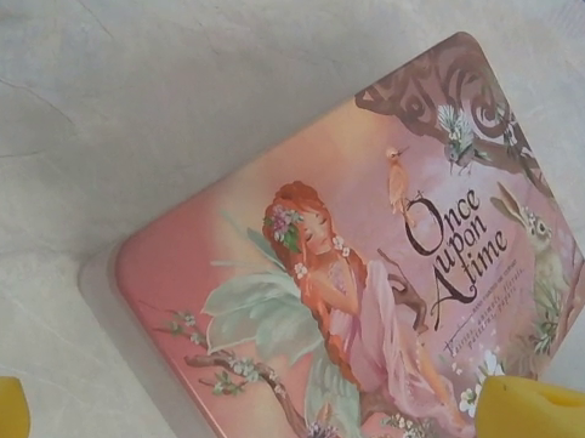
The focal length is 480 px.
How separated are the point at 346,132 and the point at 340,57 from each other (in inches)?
5.84

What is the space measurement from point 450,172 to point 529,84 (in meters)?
0.291

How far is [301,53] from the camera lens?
0.319 meters

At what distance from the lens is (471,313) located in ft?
0.789

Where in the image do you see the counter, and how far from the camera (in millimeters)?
(49, 112), 221 millimeters

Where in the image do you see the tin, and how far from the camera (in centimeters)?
[352, 294], 19.8 centimeters

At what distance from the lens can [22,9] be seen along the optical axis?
0.222 metres

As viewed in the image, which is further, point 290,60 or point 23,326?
point 290,60

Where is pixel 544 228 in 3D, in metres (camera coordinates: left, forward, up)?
(-0.144, 0.288, -0.006)

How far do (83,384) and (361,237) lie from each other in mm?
143

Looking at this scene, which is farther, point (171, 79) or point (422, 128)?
point (171, 79)

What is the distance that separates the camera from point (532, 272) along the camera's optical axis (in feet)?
0.901

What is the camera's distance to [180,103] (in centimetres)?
26.3

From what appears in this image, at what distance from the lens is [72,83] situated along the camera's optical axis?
9.06 inches

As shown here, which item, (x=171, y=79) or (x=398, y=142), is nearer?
(x=398, y=142)

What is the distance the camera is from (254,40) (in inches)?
11.76

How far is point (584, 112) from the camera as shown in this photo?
0.529 m

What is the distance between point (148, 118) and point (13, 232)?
0.090m

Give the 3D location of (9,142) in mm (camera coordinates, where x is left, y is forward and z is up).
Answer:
(132, 209, 36)
